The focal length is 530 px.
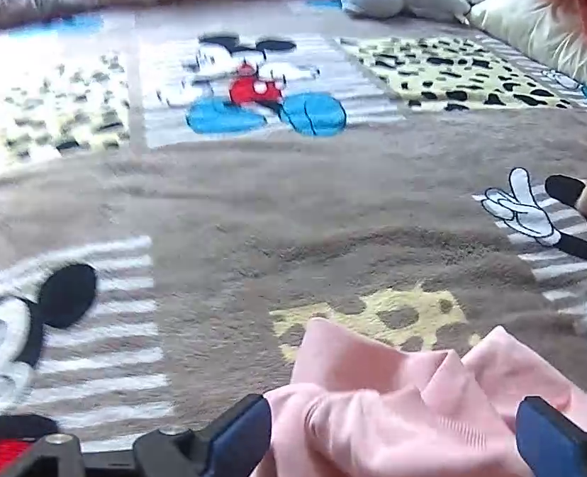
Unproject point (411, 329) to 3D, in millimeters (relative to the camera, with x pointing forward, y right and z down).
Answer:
(368, 84, 65)

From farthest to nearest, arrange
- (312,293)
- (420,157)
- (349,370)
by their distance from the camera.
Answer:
(420,157) → (312,293) → (349,370)

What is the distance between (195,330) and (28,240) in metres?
0.194

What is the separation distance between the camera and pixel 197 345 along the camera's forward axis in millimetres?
352

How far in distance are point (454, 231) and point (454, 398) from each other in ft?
0.688

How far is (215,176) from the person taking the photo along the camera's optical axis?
505mm

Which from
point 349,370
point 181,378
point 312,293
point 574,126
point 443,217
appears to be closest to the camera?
point 349,370

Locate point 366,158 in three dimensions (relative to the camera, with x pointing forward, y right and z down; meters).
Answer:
(0.539, 0.074, -0.083)

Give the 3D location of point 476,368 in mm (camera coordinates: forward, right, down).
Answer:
(326, 120, 86)

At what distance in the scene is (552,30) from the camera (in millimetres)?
806

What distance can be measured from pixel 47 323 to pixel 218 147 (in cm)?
26.4

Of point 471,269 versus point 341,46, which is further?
point 341,46

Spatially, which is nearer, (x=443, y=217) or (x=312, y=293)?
(x=312, y=293)

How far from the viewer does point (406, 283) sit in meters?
0.405

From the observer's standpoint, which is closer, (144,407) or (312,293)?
(144,407)

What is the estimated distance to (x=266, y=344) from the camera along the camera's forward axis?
355 mm

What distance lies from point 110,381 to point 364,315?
186 millimetres

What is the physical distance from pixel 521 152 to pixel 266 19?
0.552 metres

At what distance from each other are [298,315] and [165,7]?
0.840 meters

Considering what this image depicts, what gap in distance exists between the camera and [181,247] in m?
0.427

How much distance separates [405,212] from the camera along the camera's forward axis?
0.467 m

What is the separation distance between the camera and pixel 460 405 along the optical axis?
0.266 m

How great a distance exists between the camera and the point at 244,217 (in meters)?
0.457
